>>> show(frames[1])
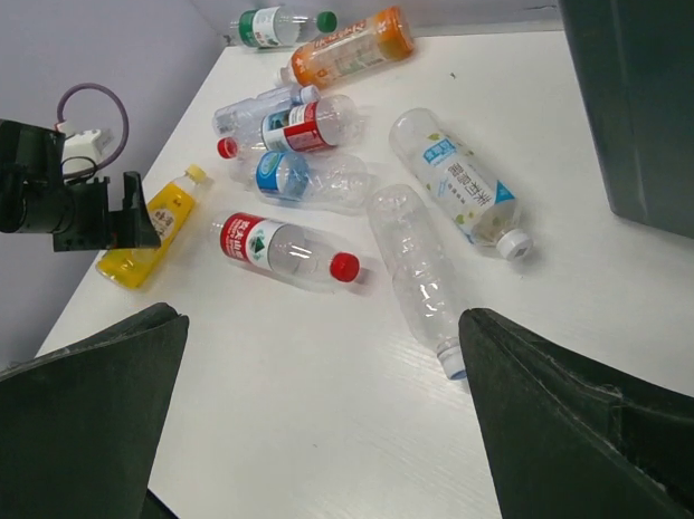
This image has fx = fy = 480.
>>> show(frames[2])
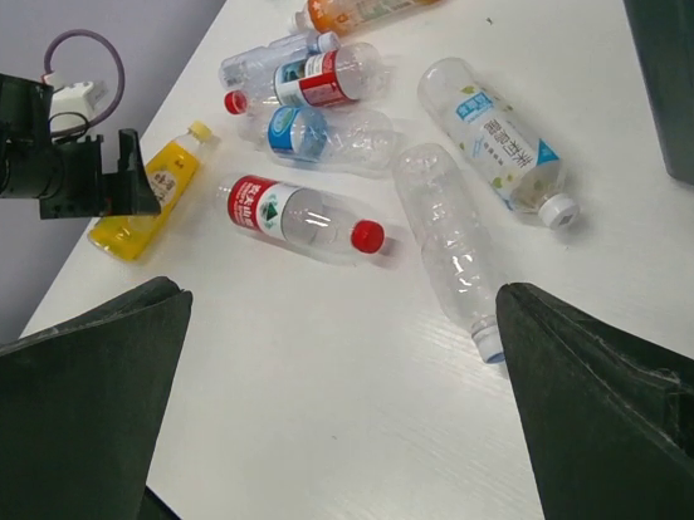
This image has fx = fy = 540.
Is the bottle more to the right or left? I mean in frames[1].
right
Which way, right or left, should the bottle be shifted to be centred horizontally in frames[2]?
left
